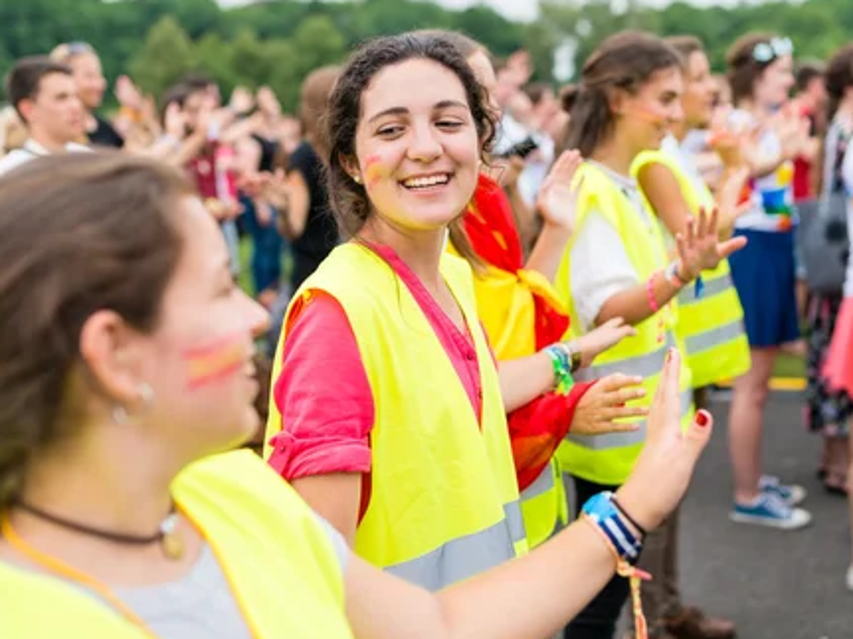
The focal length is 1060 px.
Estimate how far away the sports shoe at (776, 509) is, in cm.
497.7
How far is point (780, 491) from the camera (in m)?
5.266
